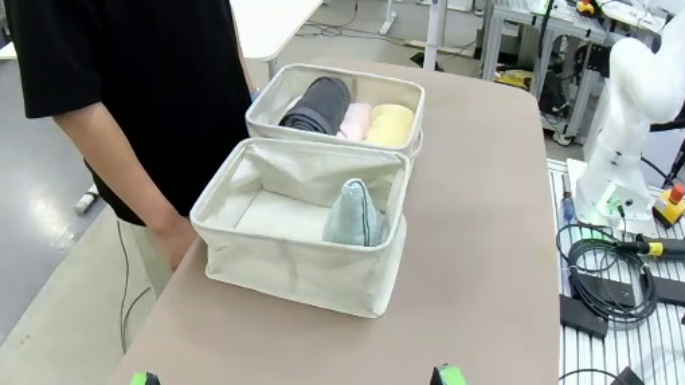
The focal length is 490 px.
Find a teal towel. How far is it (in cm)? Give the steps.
Position in the image: (356, 224)
Edges: (351, 245), (368, 194)
Span in the image = √((368 − 351)² + (245 − 194)²) = 54 px
True span ≈ 6.8 cm
Depth = focal length × true span ÷ span in the image = 490 × 6.8 ÷ 54 = 61.7 cm
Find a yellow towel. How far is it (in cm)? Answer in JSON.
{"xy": [391, 121], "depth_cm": 83.8}
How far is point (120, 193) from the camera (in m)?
0.765
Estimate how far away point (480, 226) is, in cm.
78.8
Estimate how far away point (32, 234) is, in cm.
214.3
